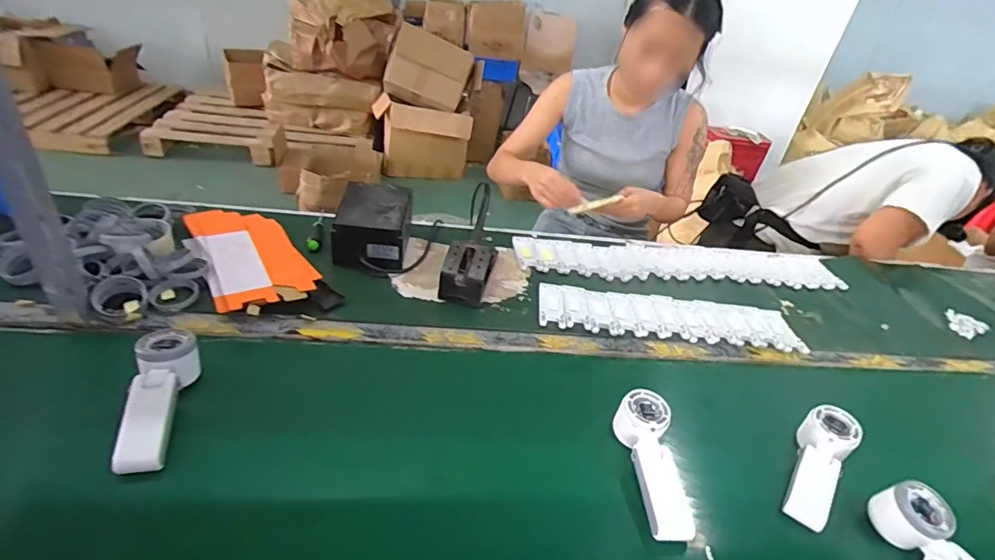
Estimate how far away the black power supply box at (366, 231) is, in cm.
86.3
